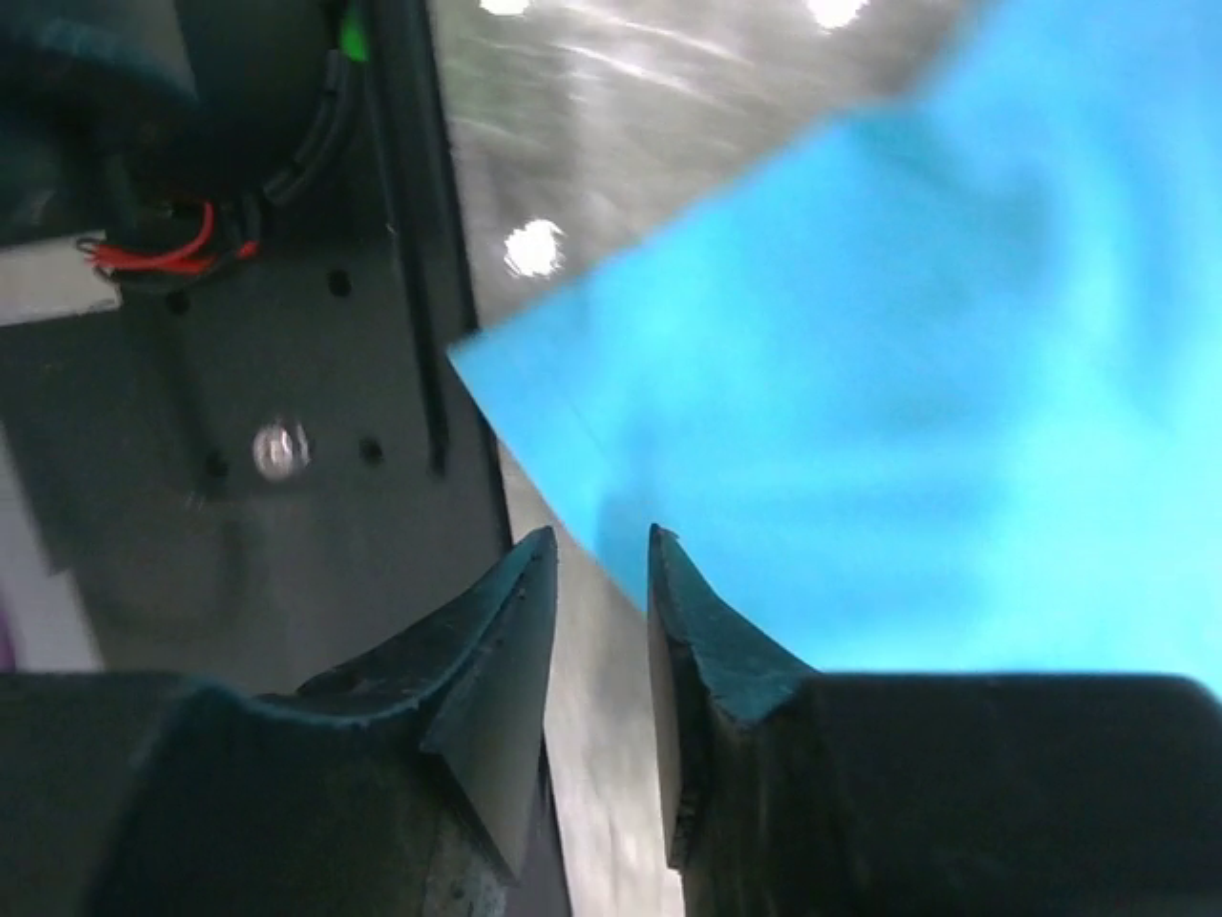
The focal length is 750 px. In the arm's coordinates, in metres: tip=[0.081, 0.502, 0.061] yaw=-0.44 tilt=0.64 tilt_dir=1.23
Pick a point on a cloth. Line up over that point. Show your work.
Cloth: at (905, 381)
Going straight down, the gripper lands at: (619, 489)
Gap right in the picture ≈ 0.069 m
Gap up in the picture ≈ 0.028 m
Picture right, in the arm's axes = (cos(yaw), sin(yaw)) = (cos(-0.44), sin(-0.44)) = (0.905, -0.426)
Picture up, in the arm's axes = (-sin(yaw), cos(yaw)) = (0.426, 0.905)
Move = gap right × picture right + gap up × picture up = 0.069 × (0.905, -0.426) + 0.028 × (0.426, 0.905) = (0.074, -0.004) m
Goal = tip + move = (0.081, 0.502) + (0.074, -0.004) = (0.155, 0.498) m
Distance to move = √(0.074² + (-0.004)²) = 0.074 m
Lined up before the move (within 0.02 m)? 0.074 ≥ 0.02, so no
